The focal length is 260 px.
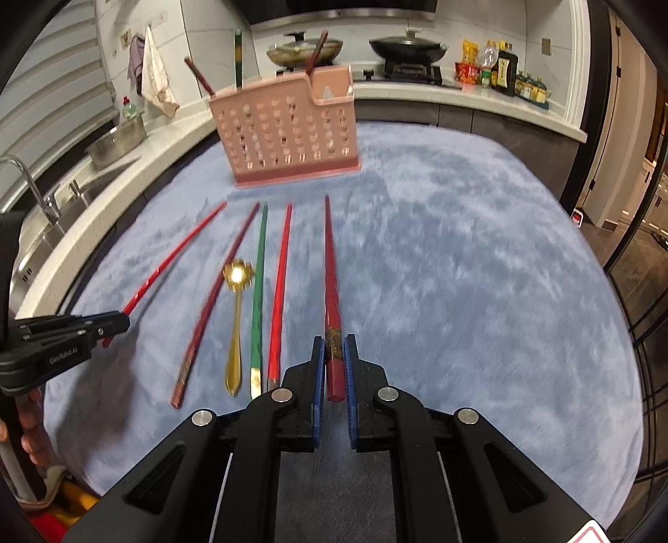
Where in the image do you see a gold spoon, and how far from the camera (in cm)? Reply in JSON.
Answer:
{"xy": [235, 326], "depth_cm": 19.1}

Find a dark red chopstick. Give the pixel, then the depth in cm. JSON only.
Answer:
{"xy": [332, 272], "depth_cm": 20.4}

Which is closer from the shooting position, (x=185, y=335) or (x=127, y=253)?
(x=185, y=335)

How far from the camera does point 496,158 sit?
0.341m

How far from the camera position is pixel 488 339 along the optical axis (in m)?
0.157

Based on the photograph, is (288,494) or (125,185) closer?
(288,494)

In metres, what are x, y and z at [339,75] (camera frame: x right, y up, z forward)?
(0.006, 0.273, 0.265)

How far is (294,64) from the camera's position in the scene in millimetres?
741

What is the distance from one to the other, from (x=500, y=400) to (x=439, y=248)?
0.454 ft

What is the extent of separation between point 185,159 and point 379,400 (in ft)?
2.251

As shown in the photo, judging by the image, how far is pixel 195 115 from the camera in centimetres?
68.1

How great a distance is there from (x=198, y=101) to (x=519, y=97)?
1.355 metres

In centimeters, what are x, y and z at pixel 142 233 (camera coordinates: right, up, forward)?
(-29.2, 7.1, 30.6)

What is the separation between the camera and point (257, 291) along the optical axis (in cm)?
20.9

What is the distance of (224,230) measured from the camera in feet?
0.899

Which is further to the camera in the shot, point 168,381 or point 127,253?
point 127,253

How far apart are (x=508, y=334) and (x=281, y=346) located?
0.167m

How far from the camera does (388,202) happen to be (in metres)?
0.265

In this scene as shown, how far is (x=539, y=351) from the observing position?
5.61 inches
